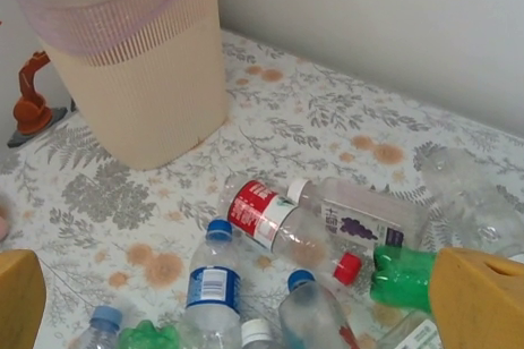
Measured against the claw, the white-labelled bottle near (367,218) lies right.
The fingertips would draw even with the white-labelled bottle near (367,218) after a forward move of 31.5 centimeters.
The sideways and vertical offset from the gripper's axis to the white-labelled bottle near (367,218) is 14.5 centimeters right and 25.1 centimeters down.
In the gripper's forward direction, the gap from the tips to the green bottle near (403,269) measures 25.6 centimeters.
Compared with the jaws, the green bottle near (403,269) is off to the right.
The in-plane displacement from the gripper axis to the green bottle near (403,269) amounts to 16.7 centimeters right and 26.5 centimeters down.
